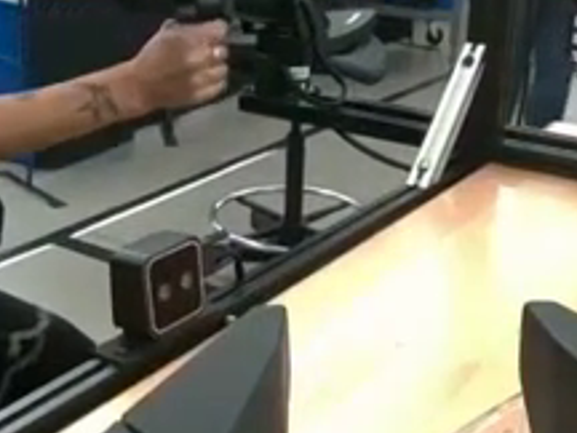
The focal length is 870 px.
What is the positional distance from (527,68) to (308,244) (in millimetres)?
348

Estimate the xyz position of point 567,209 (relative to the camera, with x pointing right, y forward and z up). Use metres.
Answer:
(0.223, 0.678, 0.006)

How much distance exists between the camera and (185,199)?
10.281 feet

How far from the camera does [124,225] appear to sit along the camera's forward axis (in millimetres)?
2880

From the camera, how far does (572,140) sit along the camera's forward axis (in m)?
0.817

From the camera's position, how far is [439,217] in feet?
2.161

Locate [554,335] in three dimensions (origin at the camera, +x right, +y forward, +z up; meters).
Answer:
(0.029, 0.092, -0.013)

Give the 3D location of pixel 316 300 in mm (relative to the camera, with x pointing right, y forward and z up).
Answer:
(18, 532, -51)

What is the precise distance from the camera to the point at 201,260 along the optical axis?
1.629 feet

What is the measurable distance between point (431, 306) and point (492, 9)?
35.2cm

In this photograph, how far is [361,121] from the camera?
35.46 inches

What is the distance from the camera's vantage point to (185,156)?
3.579m

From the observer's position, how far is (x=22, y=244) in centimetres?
262.3

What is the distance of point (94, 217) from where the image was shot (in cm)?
276.8
